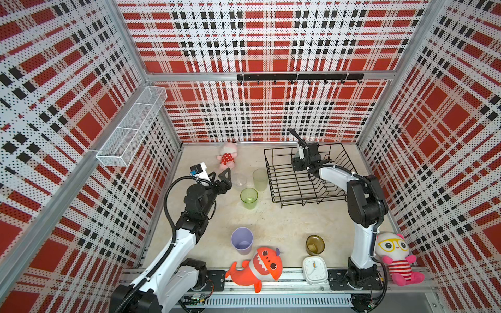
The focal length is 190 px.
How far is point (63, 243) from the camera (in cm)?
54.7
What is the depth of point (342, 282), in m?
0.728
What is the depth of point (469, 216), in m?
0.617
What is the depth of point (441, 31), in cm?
71.0
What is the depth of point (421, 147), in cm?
80.8
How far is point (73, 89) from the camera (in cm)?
58.1
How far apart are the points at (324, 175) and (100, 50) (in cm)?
92.5
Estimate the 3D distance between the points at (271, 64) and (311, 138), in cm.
56.8
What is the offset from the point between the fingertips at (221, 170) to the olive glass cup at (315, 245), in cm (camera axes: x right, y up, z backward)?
39.6, -33.0, -5.1
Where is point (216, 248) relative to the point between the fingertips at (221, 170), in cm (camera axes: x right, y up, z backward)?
-3.5, -34.3, -4.9
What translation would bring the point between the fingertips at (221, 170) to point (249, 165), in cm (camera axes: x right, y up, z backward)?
9.2, 1.5, -34.7
